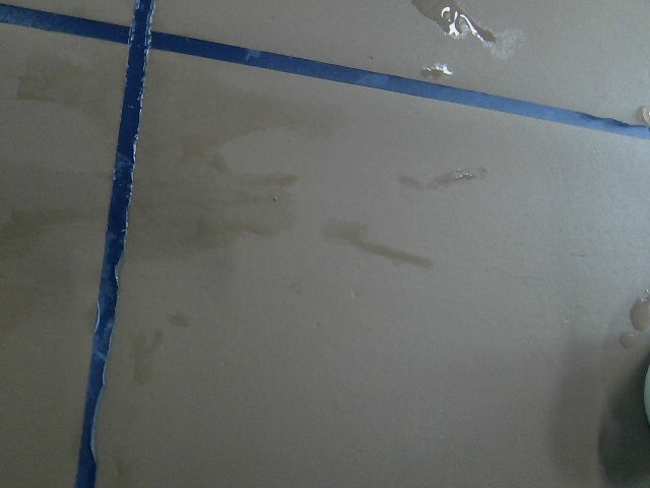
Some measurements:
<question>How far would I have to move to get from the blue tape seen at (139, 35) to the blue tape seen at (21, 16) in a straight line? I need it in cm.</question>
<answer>About 6.0 cm.</answer>
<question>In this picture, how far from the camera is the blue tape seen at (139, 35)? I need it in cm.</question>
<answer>About 26.3 cm.</answer>
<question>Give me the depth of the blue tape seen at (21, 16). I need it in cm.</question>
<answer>About 25.0 cm.</answer>
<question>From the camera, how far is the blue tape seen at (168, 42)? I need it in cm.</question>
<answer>About 26.6 cm.</answer>
